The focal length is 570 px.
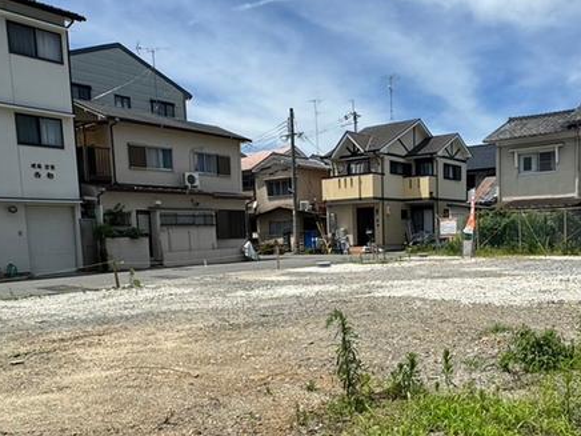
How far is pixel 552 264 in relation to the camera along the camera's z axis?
1486 centimetres

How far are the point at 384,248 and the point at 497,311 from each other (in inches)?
820

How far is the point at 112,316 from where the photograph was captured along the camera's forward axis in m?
8.28

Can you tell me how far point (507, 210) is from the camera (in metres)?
21.9

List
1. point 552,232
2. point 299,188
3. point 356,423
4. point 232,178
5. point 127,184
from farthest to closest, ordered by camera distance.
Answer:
point 299,188 → point 232,178 → point 127,184 → point 552,232 → point 356,423

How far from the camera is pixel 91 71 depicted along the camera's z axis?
94.4 feet

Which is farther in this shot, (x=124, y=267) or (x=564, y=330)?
(x=124, y=267)

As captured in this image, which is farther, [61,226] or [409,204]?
[409,204]

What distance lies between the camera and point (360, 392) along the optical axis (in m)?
3.60

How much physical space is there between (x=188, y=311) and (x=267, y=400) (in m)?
4.80

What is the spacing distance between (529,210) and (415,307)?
15111 mm

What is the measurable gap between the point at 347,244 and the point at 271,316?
20805 millimetres

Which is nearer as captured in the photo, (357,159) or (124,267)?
(124,267)

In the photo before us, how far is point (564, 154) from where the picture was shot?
22.4 m

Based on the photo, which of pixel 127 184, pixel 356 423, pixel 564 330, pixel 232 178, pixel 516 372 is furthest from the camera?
pixel 232 178

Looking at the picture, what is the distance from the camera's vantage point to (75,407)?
396cm

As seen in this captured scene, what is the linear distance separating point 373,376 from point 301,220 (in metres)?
28.1

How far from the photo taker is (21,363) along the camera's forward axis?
18.0 feet

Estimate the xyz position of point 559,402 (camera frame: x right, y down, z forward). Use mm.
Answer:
(1646, 1124, 3209)

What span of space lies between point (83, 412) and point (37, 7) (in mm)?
19274

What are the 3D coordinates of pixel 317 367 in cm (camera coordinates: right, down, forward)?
(24, 126, 462)

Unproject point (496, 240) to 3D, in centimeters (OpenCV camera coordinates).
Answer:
(767, 89, 2044)

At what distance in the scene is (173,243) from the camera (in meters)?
23.6
